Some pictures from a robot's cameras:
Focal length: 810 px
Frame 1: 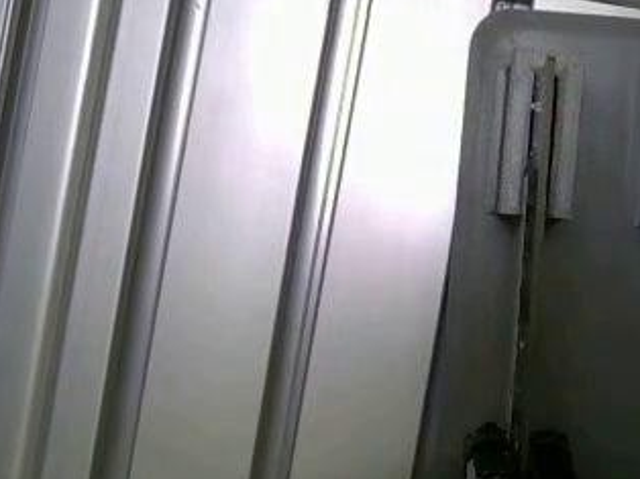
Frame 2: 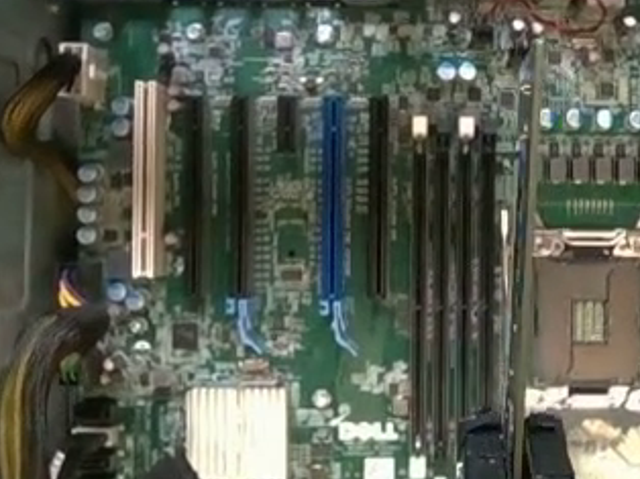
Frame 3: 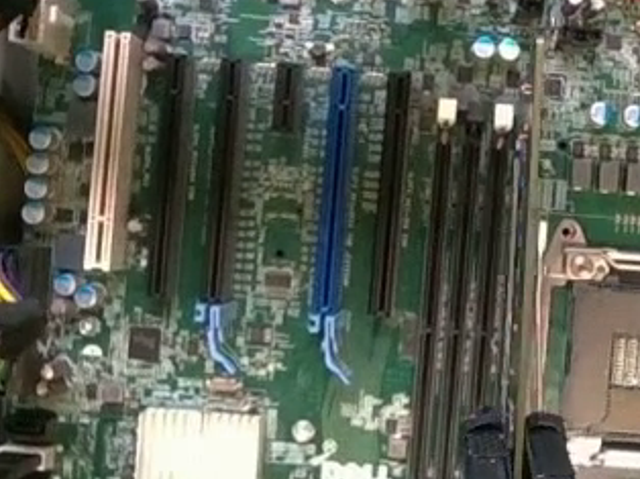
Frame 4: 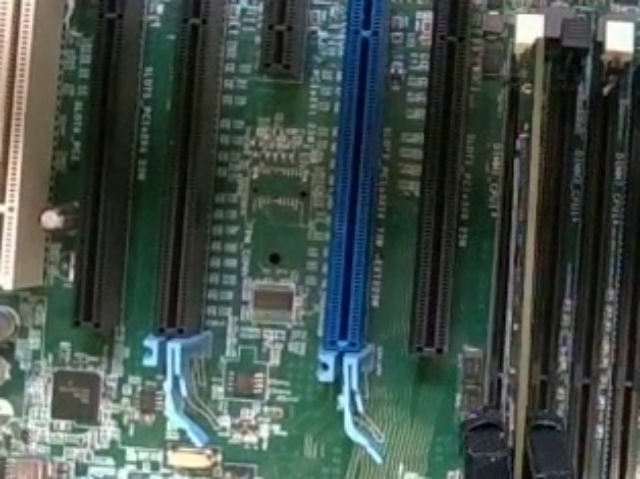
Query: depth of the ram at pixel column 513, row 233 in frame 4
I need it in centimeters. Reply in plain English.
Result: Maybe 19.2 cm.
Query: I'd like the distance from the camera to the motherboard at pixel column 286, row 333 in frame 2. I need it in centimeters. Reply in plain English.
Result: 37.1 cm.
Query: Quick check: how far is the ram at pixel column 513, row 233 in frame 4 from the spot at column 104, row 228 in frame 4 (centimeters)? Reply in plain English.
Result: I get 9.8 cm.
